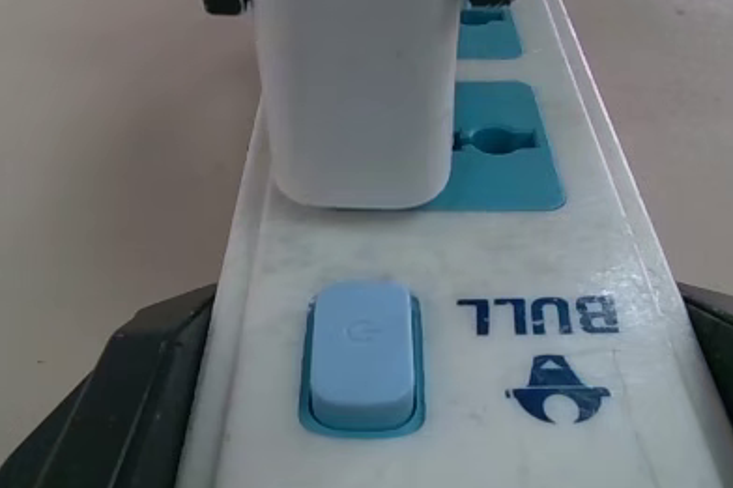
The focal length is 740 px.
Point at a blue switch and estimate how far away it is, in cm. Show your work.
Position in the image: (363, 343)
Endpoints: (307, 358), (417, 358)
Size in pixels = 417 - 307 = 110 px
Actual size ≈ 1.2 cm
Distance from the camera = focal length · actual size / size in pixels = 740 · 1.2 / 110 = 8.1 cm
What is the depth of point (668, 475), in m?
0.072
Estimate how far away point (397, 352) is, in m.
0.081
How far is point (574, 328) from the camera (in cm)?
8.7
